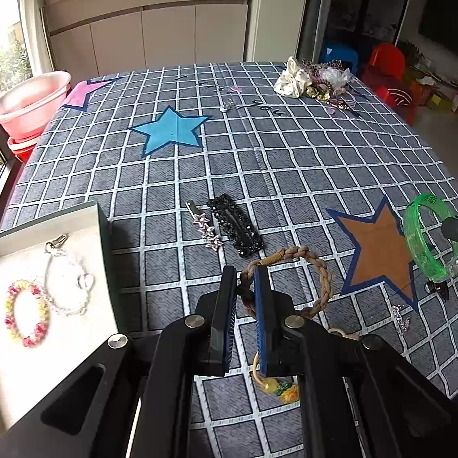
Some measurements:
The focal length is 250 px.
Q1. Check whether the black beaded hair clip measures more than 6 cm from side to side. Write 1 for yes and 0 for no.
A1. 0

